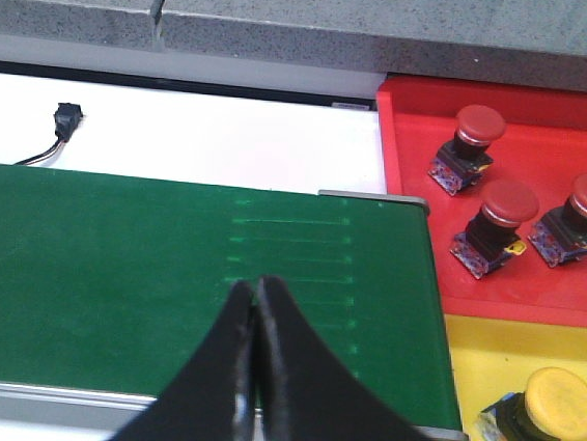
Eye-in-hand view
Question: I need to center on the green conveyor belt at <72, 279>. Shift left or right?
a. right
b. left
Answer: b

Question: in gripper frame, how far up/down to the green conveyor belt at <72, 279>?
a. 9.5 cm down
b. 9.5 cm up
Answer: a

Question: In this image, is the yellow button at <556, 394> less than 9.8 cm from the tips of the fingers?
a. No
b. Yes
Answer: a

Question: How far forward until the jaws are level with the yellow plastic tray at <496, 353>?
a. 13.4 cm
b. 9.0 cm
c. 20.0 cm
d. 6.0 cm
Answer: c

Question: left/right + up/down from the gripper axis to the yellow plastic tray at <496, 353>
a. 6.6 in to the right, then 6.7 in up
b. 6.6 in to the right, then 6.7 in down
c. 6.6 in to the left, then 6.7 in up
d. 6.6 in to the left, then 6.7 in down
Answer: b

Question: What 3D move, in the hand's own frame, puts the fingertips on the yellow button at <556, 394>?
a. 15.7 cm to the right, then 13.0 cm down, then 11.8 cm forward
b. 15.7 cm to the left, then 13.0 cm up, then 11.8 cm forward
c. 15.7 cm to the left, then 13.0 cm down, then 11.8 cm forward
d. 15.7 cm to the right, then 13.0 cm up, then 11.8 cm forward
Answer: a

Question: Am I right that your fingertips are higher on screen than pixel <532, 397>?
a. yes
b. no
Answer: a

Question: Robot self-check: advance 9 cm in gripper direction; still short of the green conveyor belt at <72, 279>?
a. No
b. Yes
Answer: b

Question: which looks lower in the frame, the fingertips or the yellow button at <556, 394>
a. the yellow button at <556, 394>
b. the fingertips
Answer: a

